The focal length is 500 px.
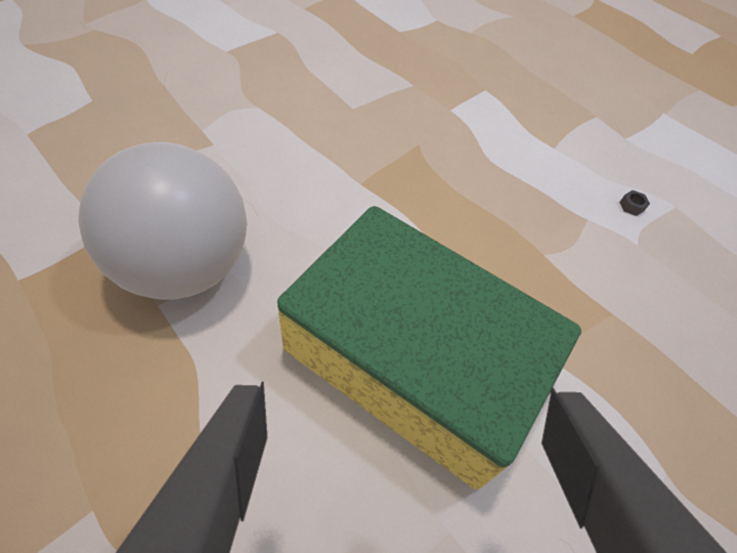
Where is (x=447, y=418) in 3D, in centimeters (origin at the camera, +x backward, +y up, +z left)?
(-16.9, -4.8, -2.7)

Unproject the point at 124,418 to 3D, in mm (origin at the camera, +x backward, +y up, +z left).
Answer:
(-200, -57, 98)

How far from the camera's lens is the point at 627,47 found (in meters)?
0.394

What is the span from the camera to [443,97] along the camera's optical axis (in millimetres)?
338

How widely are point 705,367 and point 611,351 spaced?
0.045m

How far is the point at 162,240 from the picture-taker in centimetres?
18.6

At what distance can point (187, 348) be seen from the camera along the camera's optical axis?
220mm

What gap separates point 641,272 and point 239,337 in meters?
0.209

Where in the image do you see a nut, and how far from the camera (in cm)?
[634,203], 28.5 cm

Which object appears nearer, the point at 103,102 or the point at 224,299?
the point at 224,299

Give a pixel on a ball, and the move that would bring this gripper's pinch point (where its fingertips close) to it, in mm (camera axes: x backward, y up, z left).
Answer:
(162, 220), offset (-62, 54, 85)

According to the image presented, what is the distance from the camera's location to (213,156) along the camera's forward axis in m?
0.288

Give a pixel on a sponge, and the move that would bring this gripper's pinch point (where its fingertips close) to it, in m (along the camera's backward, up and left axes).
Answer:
(427, 343), offset (-0.062, 0.009, -0.013)

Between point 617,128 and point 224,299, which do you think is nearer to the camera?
point 224,299

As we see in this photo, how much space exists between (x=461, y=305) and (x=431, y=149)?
0.143 m

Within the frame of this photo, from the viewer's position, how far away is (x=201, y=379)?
0.696ft

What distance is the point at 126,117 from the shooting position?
0.301m

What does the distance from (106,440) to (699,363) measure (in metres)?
0.263

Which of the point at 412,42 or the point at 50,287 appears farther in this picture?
the point at 412,42

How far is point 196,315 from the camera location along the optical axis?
0.229 metres
